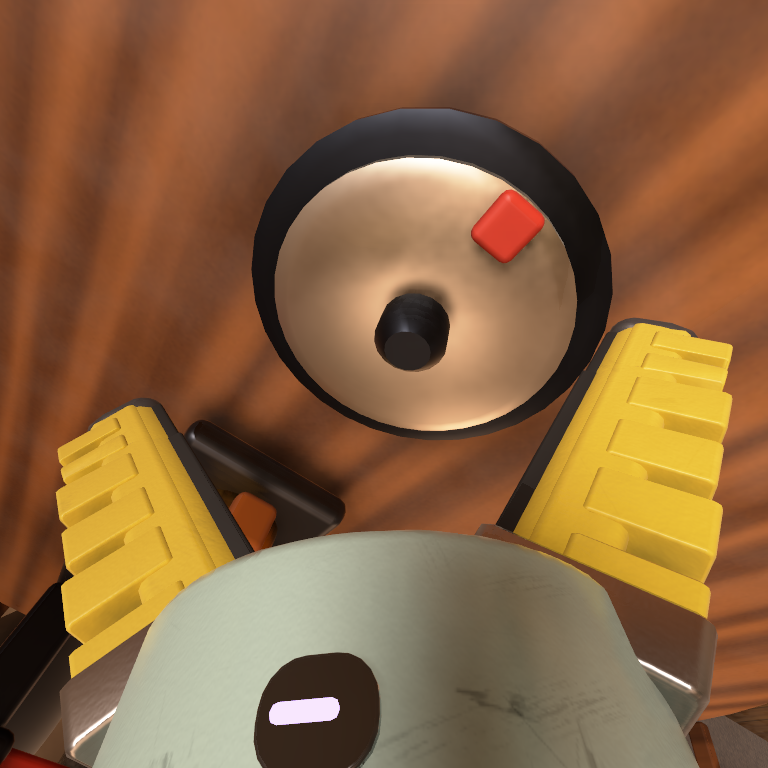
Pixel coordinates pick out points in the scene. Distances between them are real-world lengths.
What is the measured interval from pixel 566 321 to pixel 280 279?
4.11 inches

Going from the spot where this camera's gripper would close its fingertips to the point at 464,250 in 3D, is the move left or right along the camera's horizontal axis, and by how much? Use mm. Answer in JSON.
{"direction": "right", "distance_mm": 26}

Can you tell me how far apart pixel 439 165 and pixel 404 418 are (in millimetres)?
102

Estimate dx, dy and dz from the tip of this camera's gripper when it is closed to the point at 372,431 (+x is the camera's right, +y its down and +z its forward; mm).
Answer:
(-7, 22, 134)

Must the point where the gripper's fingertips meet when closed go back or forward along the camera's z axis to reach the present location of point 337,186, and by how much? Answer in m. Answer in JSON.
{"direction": "forward", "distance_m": 0.019}

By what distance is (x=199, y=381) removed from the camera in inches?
10.08

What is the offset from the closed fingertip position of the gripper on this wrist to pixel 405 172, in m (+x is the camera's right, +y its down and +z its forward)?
(0.007, -0.070, 0.012)

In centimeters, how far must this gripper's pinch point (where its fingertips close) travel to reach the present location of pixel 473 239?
6.0

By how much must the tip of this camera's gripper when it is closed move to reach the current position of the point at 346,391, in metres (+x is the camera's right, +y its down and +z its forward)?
(-0.016, -0.003, 0.070)

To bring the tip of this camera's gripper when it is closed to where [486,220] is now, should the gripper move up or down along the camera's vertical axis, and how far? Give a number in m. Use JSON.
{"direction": "up", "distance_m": 0.055}

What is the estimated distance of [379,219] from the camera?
140 millimetres

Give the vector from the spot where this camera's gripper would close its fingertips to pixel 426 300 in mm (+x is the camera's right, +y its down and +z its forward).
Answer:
(15, -35, 32)

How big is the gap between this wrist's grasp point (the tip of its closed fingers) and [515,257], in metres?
0.07

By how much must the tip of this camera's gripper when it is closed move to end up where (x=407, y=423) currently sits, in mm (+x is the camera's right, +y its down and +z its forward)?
(11, 12, 75)

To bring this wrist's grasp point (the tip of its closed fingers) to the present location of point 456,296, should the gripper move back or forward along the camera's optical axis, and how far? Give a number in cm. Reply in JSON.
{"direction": "forward", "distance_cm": 3.3}

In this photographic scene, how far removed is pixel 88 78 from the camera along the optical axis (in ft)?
0.54

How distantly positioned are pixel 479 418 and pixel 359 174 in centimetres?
10.5

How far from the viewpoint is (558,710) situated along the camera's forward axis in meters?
0.03

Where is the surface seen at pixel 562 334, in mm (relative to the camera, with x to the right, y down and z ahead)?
(63, -17, 152)

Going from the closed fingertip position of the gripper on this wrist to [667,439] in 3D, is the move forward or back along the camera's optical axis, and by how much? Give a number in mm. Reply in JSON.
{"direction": "back", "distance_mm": 49}
